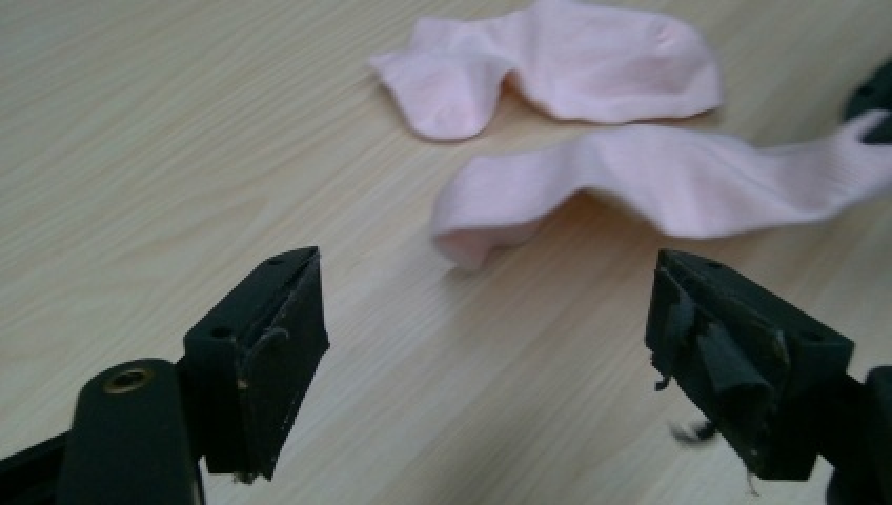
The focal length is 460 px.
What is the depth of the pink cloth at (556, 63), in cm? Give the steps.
Real size ~ 15.9 cm
Endpoints: (383, 81), (708, 49)
Size in the image = sqrt((708 - 383)**2 + (81 - 49)**2) = 327 px
Distance = focal length * real size / size in the image = 460 * 15.9 / 327 = 22.4 cm
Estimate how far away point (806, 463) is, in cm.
6.7
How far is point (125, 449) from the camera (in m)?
0.053
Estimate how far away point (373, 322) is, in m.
0.177
